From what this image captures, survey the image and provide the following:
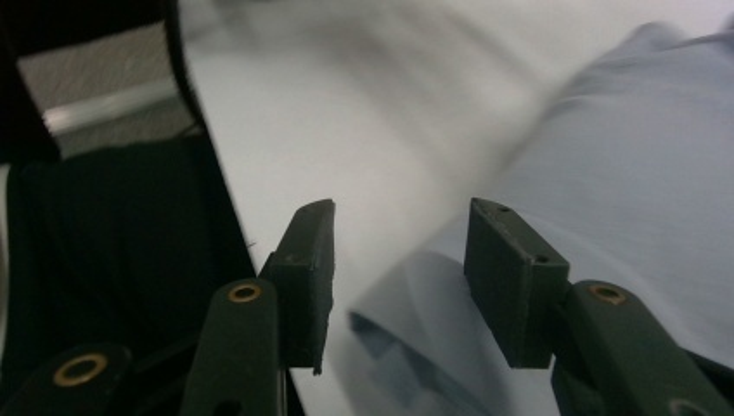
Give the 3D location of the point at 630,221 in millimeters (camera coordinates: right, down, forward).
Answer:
(132, 7, 186)

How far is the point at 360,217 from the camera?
0.19 m

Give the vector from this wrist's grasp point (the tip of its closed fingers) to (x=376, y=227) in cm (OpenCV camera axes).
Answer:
(-0.4, 0.4, 7.4)

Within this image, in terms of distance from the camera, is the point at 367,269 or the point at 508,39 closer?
the point at 367,269

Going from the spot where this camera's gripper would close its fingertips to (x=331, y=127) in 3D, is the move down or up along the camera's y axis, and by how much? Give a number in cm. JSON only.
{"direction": "up", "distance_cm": 5.3}

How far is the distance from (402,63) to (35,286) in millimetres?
273

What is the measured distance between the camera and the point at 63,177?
290 millimetres

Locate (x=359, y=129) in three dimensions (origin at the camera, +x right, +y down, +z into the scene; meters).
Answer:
(-0.004, -0.046, 0.220)

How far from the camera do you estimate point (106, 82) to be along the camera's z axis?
1.20 meters

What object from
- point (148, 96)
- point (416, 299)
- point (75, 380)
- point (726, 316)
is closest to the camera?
point (75, 380)

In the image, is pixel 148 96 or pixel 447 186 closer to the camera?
pixel 447 186

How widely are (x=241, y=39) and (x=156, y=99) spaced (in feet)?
3.52

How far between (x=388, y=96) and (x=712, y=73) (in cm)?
21.6

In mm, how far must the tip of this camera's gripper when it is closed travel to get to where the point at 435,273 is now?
41

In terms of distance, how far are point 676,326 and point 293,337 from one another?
17.1cm

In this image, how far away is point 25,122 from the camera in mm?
375

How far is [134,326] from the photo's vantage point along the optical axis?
25.1cm

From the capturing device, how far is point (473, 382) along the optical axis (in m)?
0.12

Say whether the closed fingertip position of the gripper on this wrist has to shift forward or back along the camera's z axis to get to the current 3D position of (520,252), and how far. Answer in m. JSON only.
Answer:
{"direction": "back", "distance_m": 0.037}

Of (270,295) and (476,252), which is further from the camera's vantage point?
(476,252)

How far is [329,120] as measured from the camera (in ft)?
0.73

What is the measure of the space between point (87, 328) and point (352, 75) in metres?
0.23

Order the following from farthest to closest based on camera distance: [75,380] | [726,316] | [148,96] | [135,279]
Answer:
[148,96], [135,279], [726,316], [75,380]

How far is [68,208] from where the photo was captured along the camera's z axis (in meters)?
0.27

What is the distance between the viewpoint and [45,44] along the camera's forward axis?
1.03 m

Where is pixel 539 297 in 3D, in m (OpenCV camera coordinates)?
(0.034, 0.018, 0.073)

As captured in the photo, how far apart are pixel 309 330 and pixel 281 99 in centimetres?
18.6
